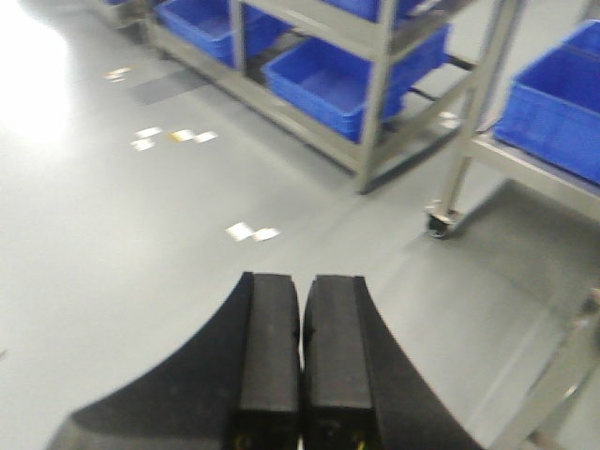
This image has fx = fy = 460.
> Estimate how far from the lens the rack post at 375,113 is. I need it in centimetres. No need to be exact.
137 cm
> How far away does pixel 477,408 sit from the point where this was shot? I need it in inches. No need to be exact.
41 in
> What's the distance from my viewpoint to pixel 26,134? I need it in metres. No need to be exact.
1.79 m
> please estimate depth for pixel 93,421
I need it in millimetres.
64 mm
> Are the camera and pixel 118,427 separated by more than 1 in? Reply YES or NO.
YES
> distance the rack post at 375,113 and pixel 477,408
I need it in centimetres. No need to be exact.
81 cm
